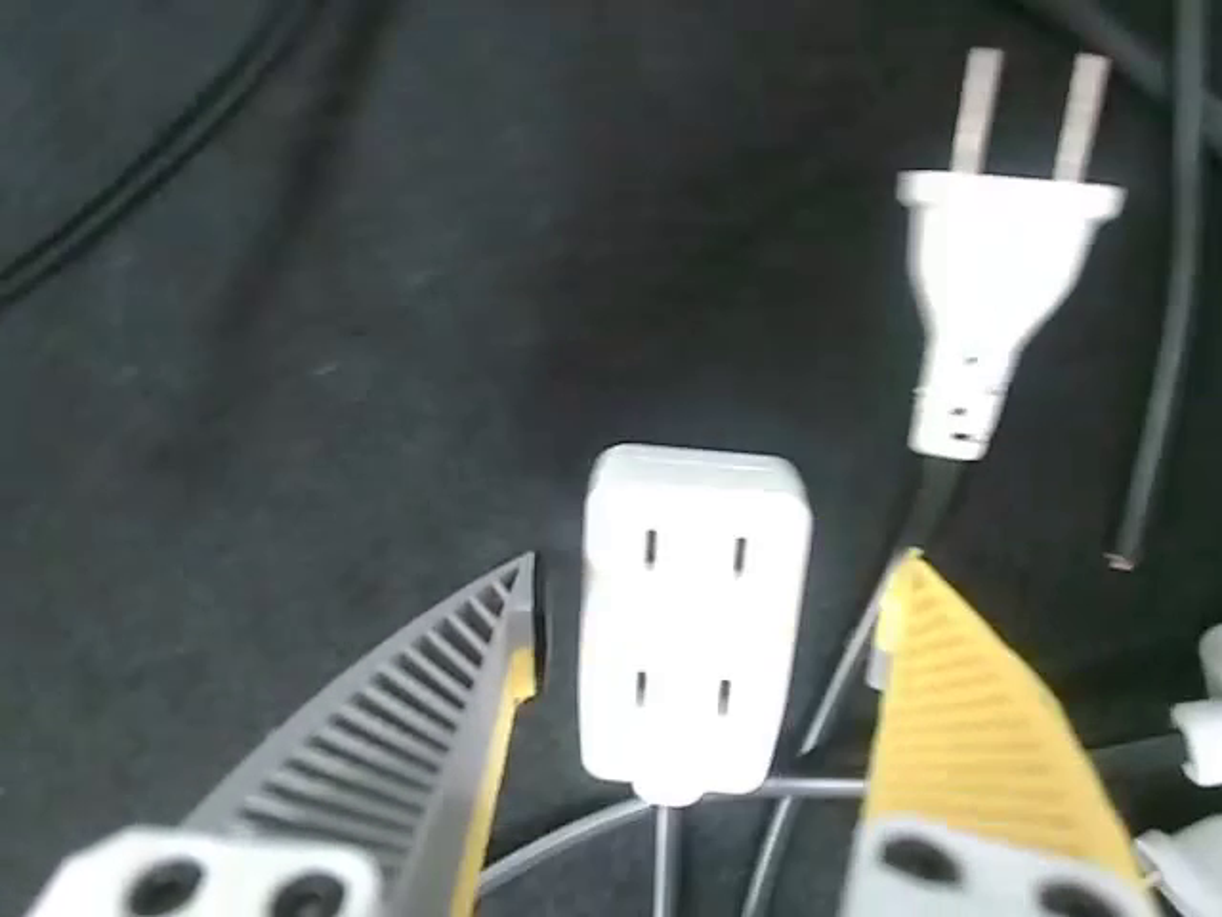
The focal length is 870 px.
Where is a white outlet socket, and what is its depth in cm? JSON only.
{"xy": [690, 631], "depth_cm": 12.1}
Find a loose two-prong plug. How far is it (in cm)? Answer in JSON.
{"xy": [999, 237], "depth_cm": 11.2}
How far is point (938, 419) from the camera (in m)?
0.122
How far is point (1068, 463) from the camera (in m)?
0.129
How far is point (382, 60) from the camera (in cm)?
12.3
